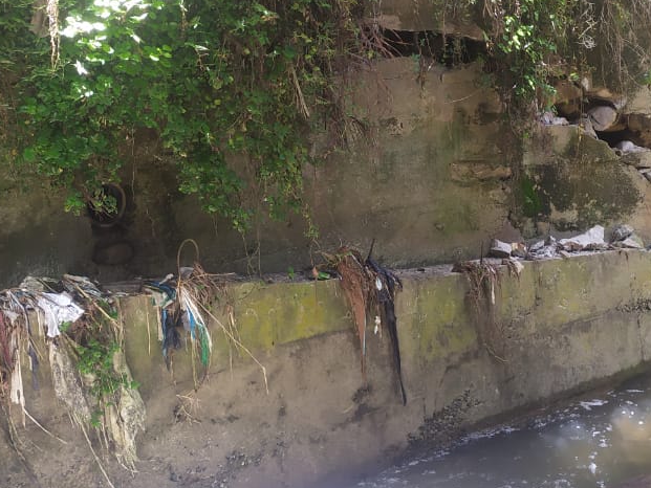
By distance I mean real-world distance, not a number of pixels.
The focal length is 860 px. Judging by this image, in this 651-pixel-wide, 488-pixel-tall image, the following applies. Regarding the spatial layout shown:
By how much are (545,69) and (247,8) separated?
237 centimetres

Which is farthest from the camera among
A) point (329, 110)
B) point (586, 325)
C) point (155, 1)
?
point (586, 325)

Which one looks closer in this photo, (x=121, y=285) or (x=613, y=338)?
(x=121, y=285)

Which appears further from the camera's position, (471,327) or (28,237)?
(471,327)

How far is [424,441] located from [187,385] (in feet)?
5.16

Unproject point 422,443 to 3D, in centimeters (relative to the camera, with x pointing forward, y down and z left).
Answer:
(498, 112, -55)

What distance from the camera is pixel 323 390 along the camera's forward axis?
4522mm

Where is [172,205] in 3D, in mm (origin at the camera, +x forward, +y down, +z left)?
(4659, -212, 825)

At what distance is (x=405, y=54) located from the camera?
5.41 metres

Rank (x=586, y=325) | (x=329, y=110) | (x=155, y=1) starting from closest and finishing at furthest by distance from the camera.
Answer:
(x=155, y=1) < (x=329, y=110) < (x=586, y=325)

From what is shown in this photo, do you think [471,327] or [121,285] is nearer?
[121,285]

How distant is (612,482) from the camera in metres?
4.66

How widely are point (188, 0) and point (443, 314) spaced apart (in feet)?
7.49

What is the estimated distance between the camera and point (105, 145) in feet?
12.9

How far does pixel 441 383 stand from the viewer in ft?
16.4

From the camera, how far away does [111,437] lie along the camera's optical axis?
383 cm

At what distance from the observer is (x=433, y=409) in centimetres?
500

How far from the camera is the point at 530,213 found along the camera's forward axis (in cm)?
609

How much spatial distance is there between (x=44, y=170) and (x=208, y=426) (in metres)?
1.41

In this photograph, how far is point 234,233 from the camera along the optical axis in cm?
488

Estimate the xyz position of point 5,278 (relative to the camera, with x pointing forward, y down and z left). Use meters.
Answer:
(4.25, 0.16, 1.55)

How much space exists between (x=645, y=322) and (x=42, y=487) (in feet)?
13.2

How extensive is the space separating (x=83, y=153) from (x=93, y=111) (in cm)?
19
